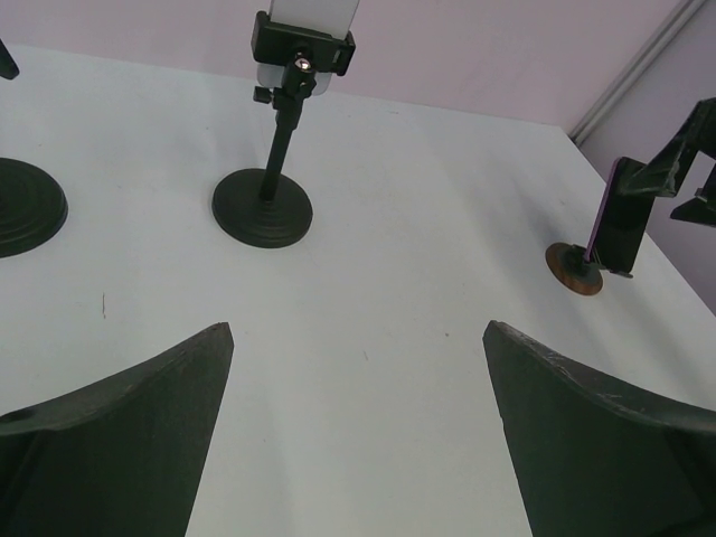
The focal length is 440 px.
Operator: fingertips—the clamp stand near column 260, row 206 distance in centimetres? Just the number.
Robot: 35.6
